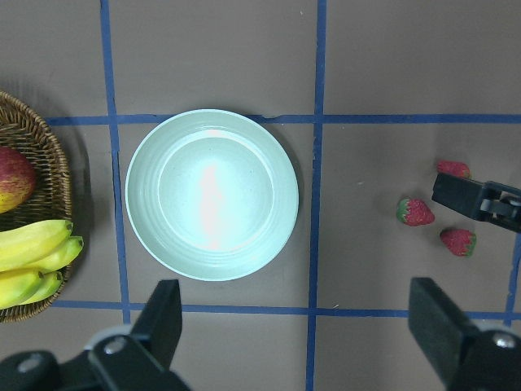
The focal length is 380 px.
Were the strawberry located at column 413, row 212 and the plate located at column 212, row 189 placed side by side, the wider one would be the plate.
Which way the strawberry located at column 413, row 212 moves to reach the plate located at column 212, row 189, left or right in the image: left.
